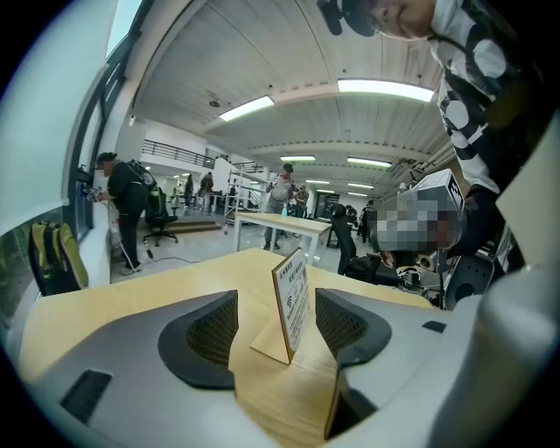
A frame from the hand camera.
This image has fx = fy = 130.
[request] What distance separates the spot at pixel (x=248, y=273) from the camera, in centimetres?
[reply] Roughly 32.2 cm.
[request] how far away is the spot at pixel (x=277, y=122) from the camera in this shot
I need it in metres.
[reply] Its depth is about 2.551 m.
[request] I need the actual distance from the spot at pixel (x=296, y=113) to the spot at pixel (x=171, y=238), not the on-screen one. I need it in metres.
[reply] It comes to 3.515 m.
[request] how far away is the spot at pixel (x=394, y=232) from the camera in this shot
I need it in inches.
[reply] About 5.0 in.
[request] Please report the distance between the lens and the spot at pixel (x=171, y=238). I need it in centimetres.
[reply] Somewhere near 219.1 cm.
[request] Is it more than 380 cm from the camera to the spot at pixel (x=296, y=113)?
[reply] no
